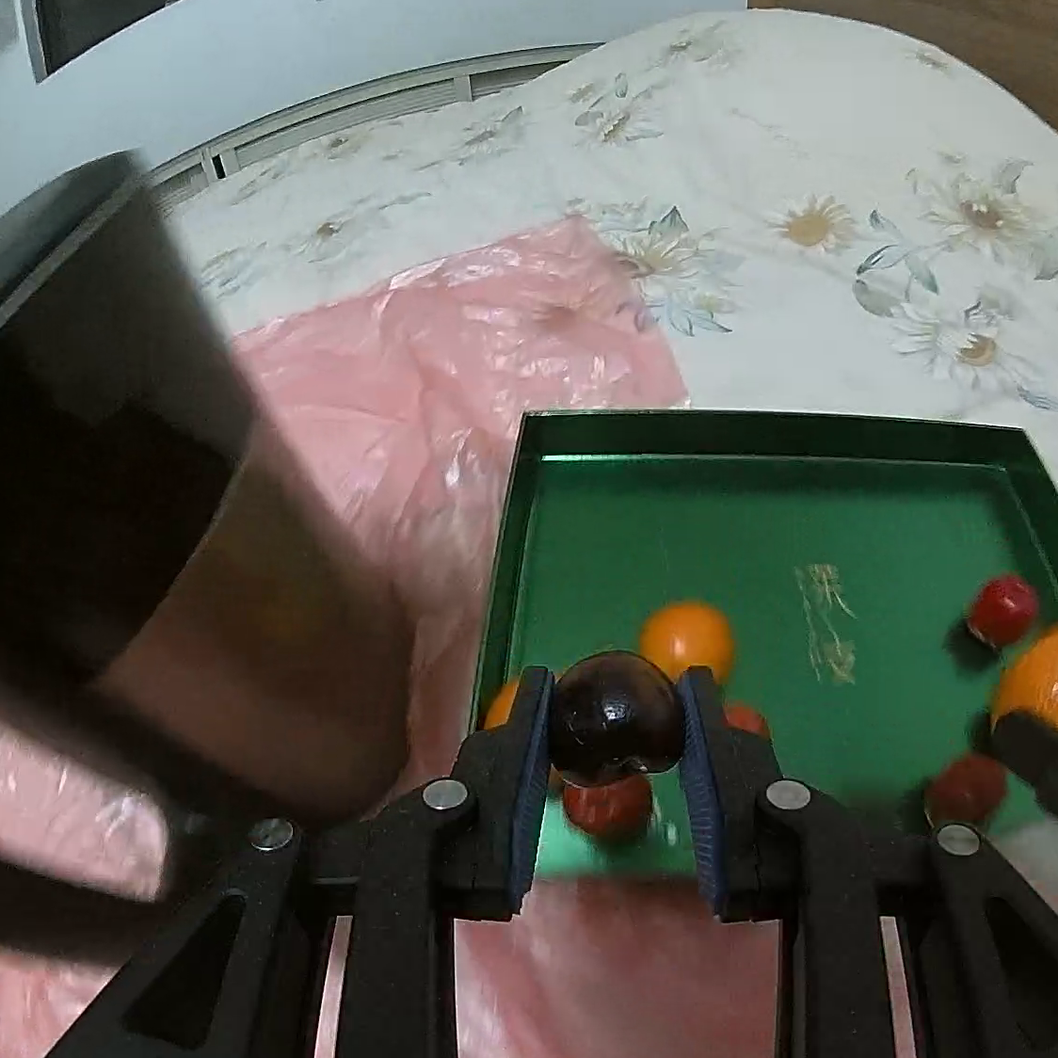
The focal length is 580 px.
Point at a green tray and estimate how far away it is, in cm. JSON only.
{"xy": [845, 540], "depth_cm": 27.3}
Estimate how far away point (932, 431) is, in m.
0.29
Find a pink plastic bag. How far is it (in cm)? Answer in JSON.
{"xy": [589, 1007], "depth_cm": 14.6}
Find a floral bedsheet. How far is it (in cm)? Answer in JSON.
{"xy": [841, 217], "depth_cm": 45.7}
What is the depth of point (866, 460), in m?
0.30
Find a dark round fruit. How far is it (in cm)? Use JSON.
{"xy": [616, 714], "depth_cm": 10.3}
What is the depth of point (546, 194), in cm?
56.6
